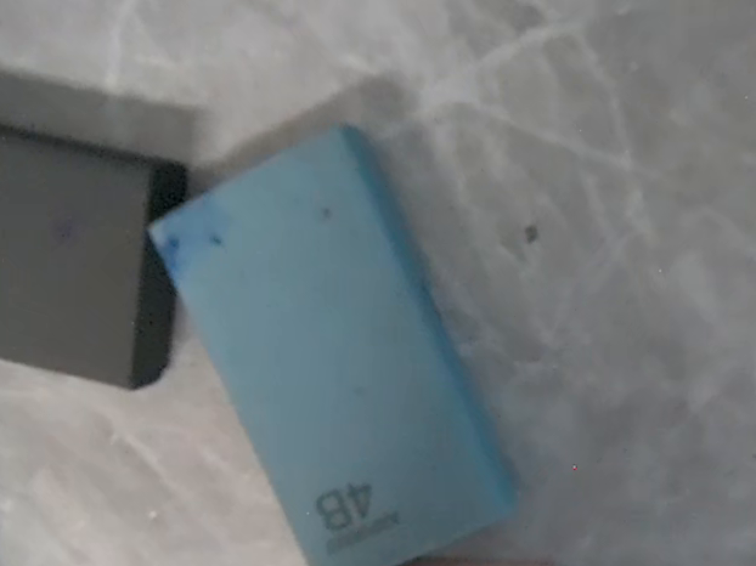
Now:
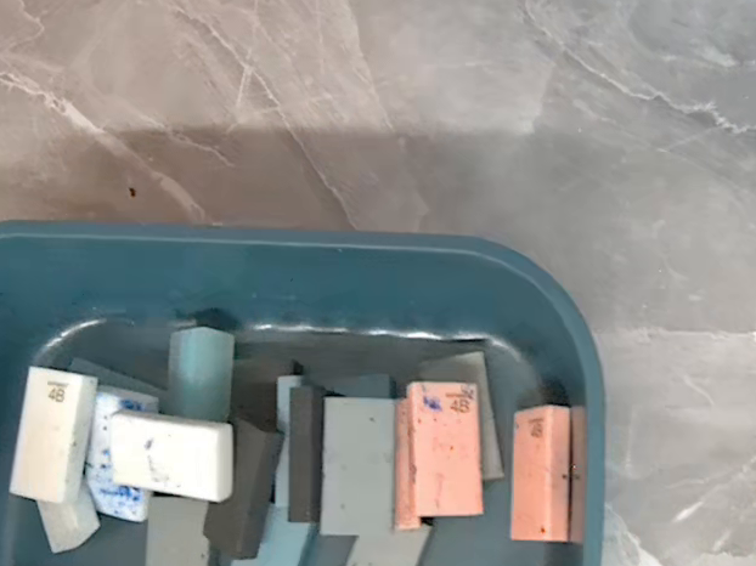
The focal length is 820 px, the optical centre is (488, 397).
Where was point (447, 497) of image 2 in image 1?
out of view
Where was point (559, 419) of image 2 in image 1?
out of view
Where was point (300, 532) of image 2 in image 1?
out of view
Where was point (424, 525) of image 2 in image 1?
out of view
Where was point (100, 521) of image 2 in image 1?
out of view
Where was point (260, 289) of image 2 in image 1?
out of view
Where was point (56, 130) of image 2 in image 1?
out of view
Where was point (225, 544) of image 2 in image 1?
out of view
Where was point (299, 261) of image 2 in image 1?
out of view
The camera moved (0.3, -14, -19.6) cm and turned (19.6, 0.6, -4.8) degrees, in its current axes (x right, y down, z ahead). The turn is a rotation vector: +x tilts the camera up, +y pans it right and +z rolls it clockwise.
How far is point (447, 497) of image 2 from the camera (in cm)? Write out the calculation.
In image 1: out of view, so can't triangulate
Estimated depth ≈ 28.5 cm
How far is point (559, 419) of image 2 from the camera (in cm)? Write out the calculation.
In image 1: out of view, so can't triangulate
Estimated depth ≈ 28.9 cm
